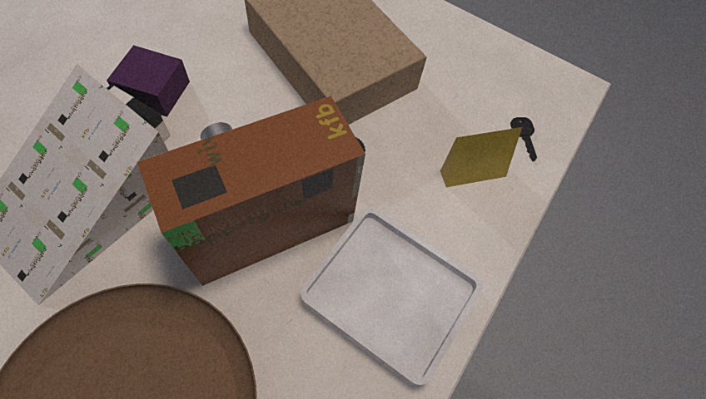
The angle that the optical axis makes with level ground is 62°.
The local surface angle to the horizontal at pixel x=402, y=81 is 90°.
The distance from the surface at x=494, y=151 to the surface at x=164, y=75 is 30.6 cm.
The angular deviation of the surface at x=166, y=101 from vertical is 0°.
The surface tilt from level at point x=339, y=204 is 90°.
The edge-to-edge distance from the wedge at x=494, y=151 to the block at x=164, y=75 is 26.1 cm.
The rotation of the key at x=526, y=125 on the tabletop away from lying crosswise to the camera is 84°.
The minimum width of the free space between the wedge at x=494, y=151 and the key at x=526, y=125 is 3.1 cm.
